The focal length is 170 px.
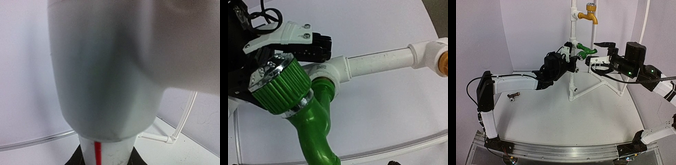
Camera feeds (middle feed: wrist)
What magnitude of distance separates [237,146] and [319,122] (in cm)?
65.3

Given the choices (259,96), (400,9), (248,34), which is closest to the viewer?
(259,96)

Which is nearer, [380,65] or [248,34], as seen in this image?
[248,34]

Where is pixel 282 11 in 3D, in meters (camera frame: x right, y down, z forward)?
(-0.263, -0.353, 0.773)

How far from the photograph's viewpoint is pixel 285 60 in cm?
10.1

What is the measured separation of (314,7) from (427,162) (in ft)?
2.65

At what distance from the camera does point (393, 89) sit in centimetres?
62.9

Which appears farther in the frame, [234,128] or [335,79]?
[234,128]

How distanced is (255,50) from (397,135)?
56.5 cm

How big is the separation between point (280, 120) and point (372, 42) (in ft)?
1.56

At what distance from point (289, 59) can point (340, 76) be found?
10.6cm

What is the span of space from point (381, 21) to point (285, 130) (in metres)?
0.59

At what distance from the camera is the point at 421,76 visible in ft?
2.07

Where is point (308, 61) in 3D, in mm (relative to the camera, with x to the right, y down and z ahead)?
(-32, -23, 188)

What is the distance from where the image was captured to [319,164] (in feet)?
0.33

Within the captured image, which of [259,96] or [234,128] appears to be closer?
[259,96]

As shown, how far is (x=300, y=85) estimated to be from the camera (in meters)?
0.11

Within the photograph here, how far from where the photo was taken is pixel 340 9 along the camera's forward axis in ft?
2.42

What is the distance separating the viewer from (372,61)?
20.6cm

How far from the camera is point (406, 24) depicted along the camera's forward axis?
2.257ft

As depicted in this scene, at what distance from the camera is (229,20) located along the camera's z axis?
0.440 ft

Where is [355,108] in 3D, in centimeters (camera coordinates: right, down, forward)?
(6.5, 9.5, 62.4)

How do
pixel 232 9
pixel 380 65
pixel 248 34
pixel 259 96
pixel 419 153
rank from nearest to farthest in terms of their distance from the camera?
pixel 259 96 → pixel 232 9 → pixel 248 34 → pixel 380 65 → pixel 419 153
